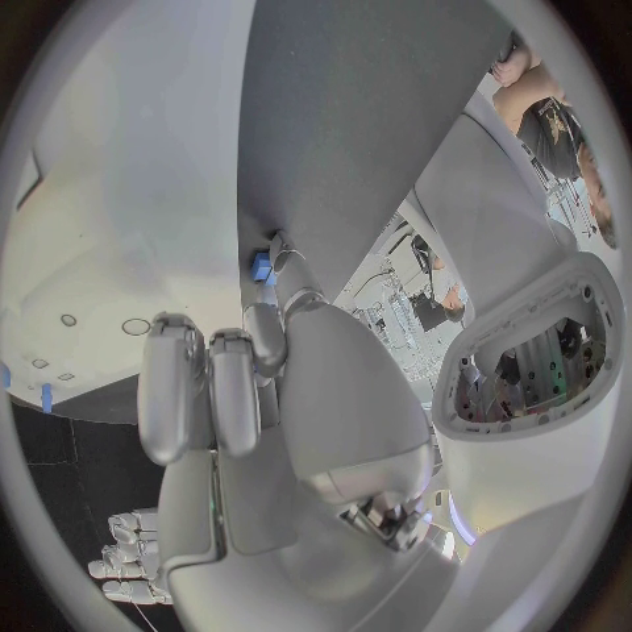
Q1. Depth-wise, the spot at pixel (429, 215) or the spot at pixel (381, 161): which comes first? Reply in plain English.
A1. It's the spot at pixel (381, 161).

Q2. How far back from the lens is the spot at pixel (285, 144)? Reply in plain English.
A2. The camera is 6.5 centimeters from the spot at pixel (285, 144).

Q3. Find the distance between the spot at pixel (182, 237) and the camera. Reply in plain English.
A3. 7.1 centimeters.

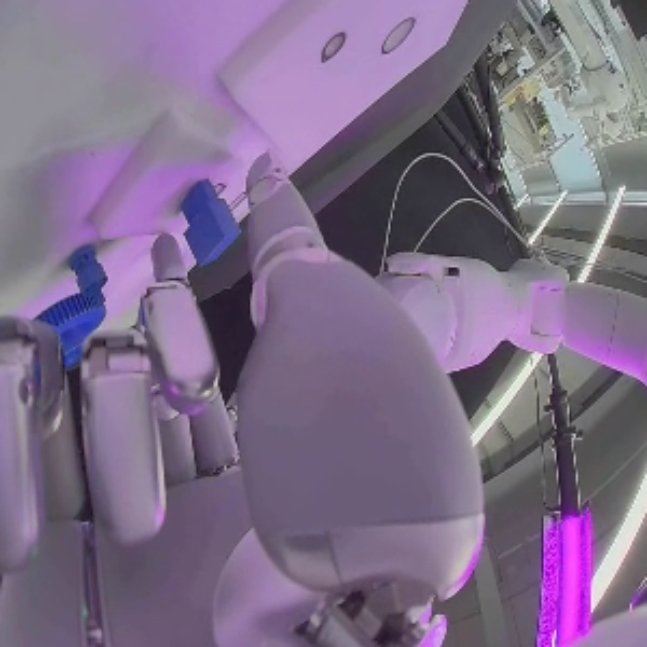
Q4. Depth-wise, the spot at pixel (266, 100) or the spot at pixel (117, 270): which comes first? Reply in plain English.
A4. It's the spot at pixel (266, 100).

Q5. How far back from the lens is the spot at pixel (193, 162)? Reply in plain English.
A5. The camera is 10.1 centimeters from the spot at pixel (193, 162).

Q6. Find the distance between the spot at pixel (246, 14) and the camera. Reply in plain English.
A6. 6.5 centimeters.

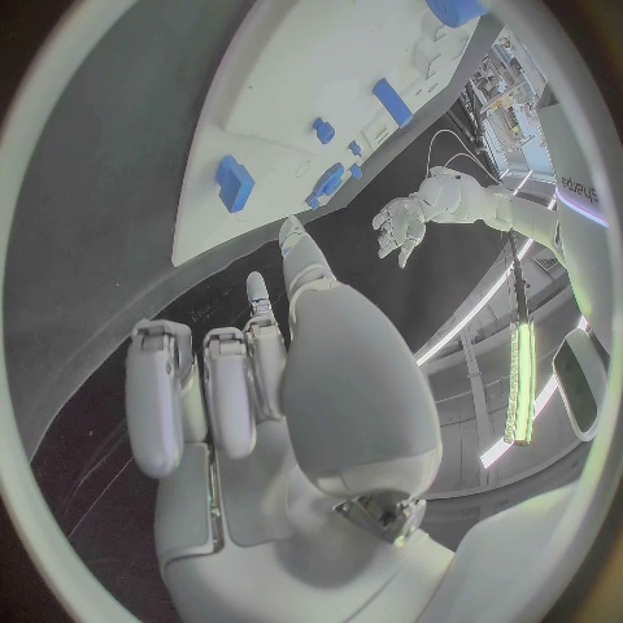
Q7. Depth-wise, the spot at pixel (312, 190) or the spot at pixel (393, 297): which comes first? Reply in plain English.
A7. It's the spot at pixel (312, 190).

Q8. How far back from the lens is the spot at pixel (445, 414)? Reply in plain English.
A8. The camera is 205.6 centimeters from the spot at pixel (445, 414).

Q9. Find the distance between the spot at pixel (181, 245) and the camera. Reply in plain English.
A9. 12.1 centimeters.

